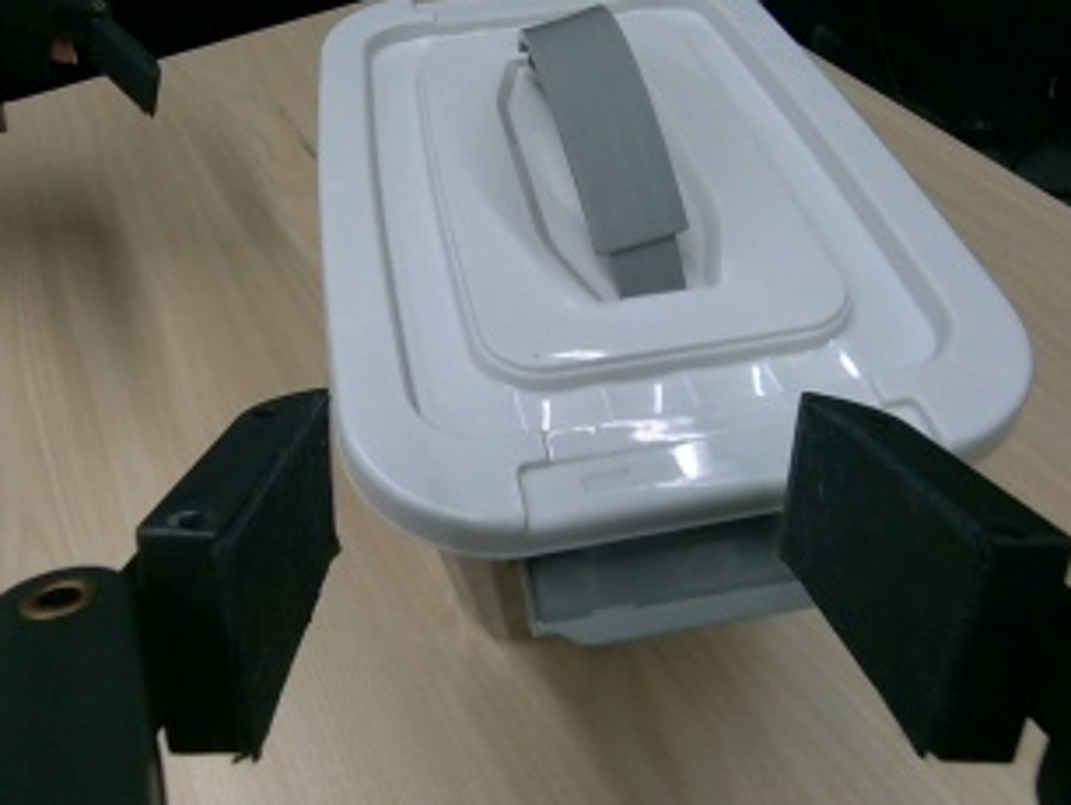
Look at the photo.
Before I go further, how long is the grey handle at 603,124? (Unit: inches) 3 inches
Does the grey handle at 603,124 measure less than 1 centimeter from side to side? No
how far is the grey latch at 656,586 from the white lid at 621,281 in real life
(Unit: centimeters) 8 centimeters
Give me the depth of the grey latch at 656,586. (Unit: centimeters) 17 centimeters
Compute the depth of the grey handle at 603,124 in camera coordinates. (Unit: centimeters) 19 centimeters
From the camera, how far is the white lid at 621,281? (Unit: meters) 0.19 meters
